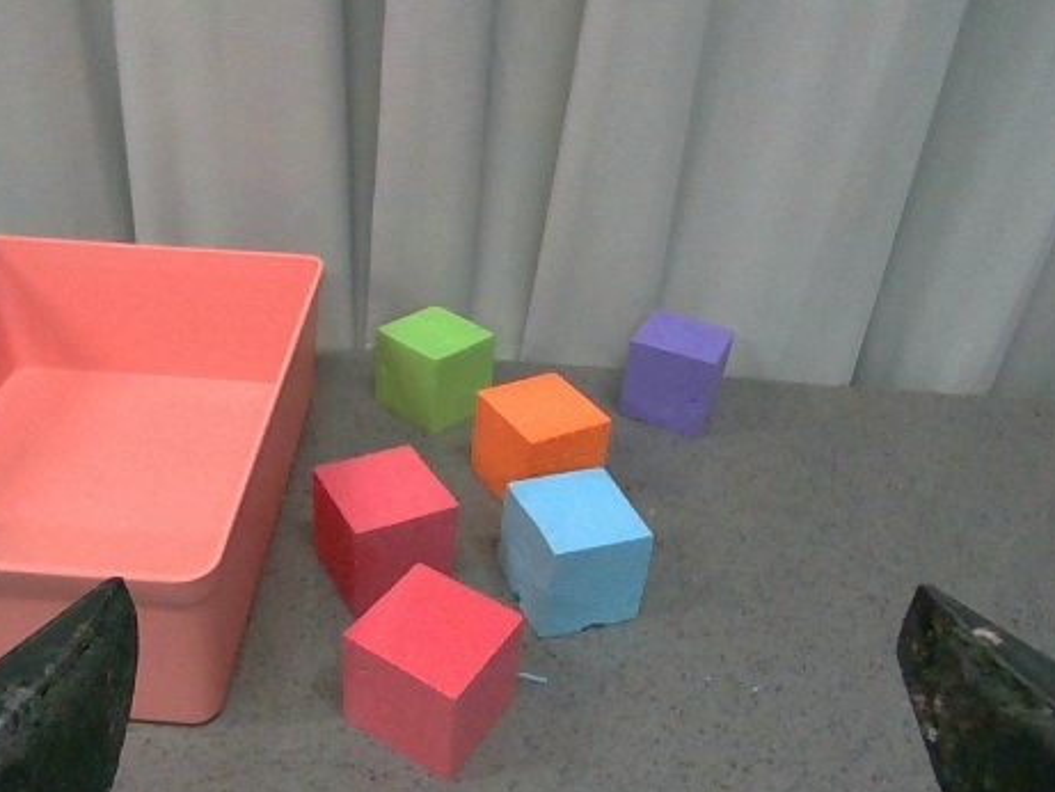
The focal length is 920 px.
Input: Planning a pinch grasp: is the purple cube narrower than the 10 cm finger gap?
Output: Yep.
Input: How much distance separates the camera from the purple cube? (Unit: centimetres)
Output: Approx. 62.9 cm.
